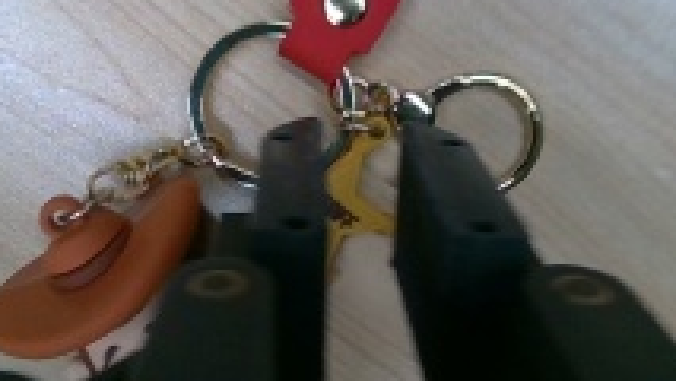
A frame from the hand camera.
sensor-to-spot at pixel <645, 58> distance: 126 millimetres.
depth to the gold clasp at <357, 182>: 114 millimetres.
camera depth of the orange hat charm at <84, 284>: 94 millimetres.
the spot at pixel <138, 80> distance from viewpoint: 126 millimetres.
more distant: the spot at pixel <328, 150> or the spot at pixel <572, 277>: The spot at pixel <328, 150>.
farther target (the spot at pixel <541, 14>, the spot at pixel <544, 325>): The spot at pixel <541, 14>.
